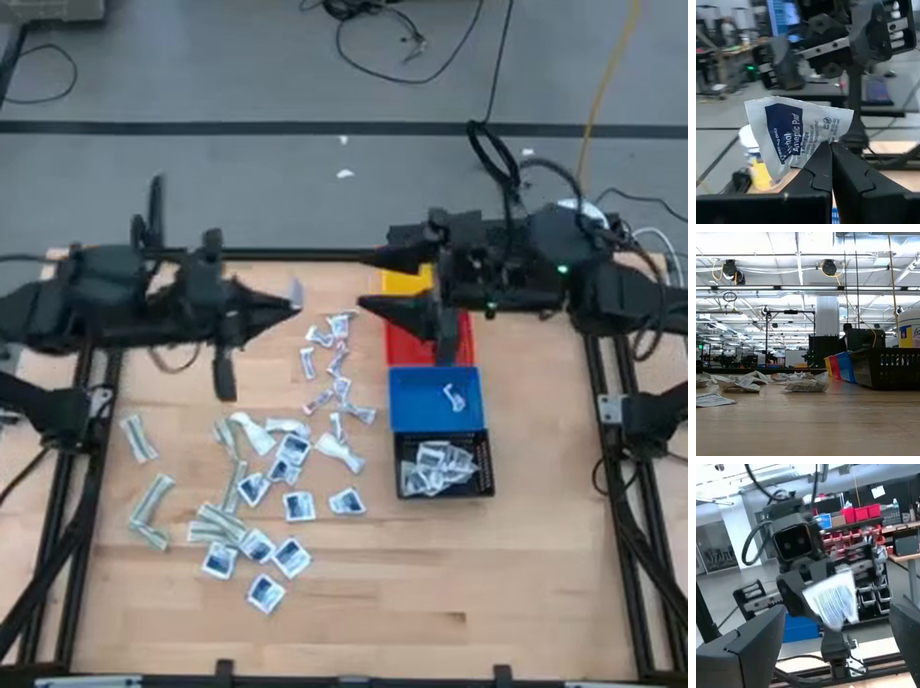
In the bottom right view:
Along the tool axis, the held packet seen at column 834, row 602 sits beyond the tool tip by 7.2 cm.
